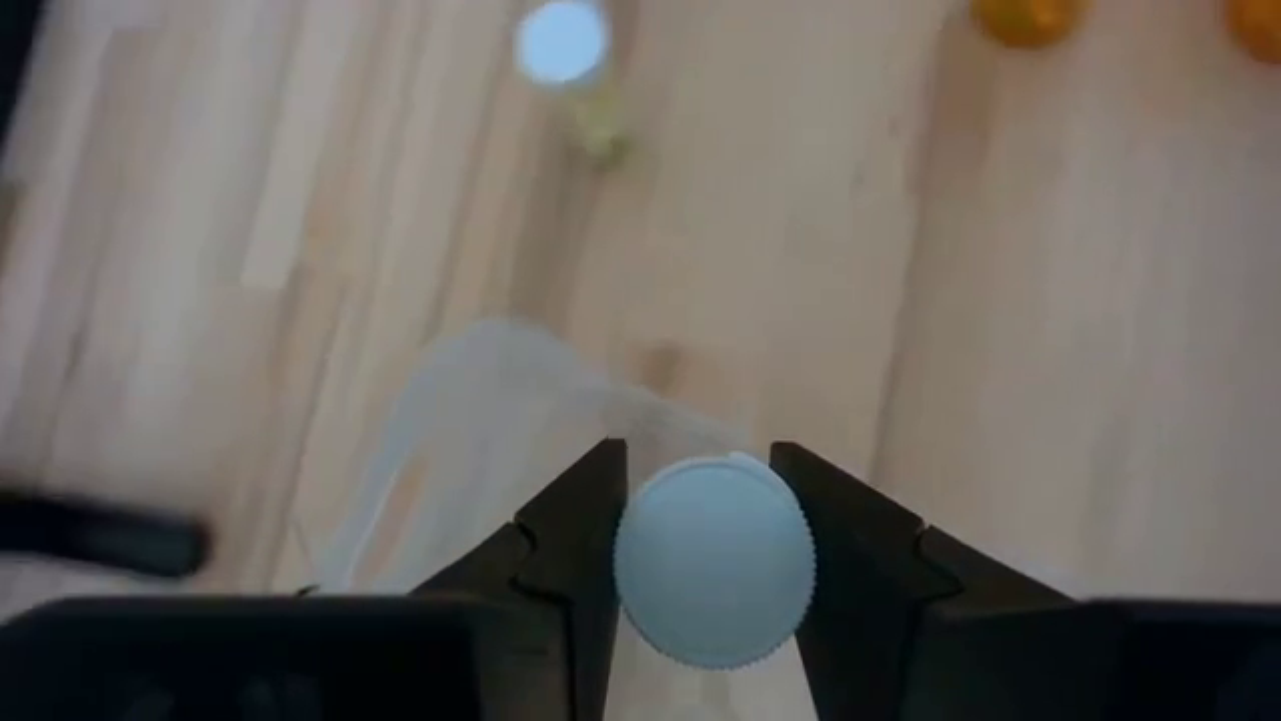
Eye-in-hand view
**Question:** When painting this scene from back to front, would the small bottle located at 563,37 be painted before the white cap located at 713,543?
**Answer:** yes

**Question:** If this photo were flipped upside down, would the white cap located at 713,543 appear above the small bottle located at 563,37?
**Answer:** yes

